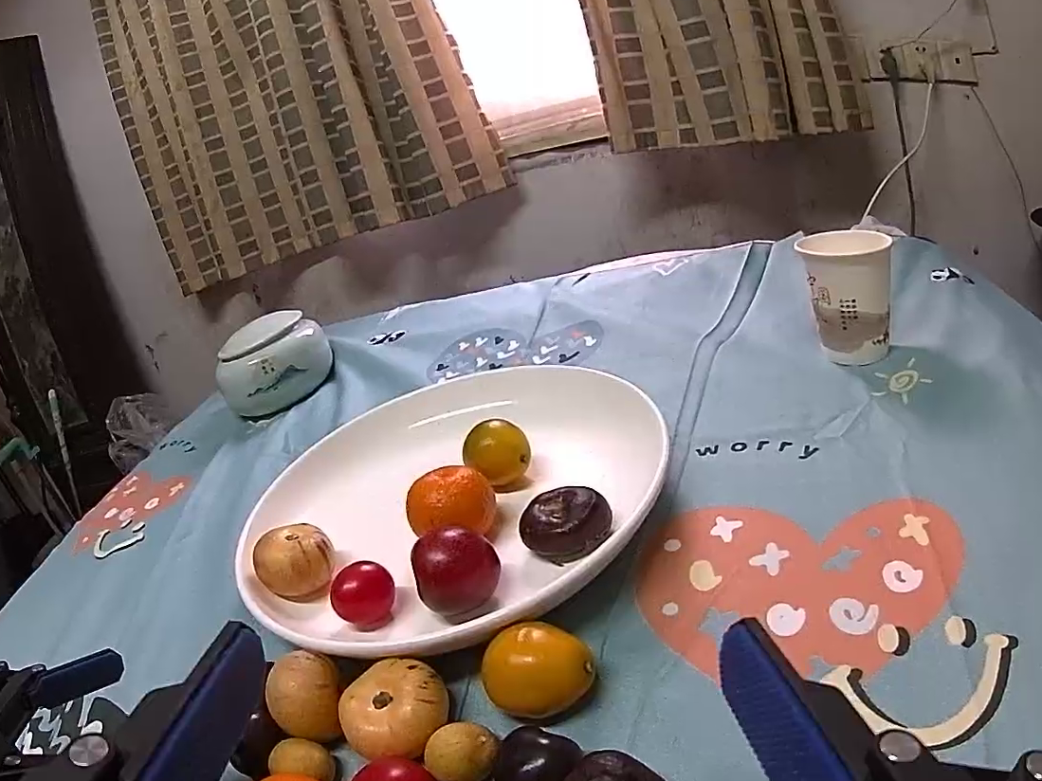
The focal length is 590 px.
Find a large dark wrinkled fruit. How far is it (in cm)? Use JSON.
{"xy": [563, 523], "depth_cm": 26.9}
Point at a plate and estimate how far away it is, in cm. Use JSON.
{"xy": [595, 433], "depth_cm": 35.5}
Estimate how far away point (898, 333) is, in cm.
35.0
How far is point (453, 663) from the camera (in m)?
0.249
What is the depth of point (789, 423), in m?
0.318
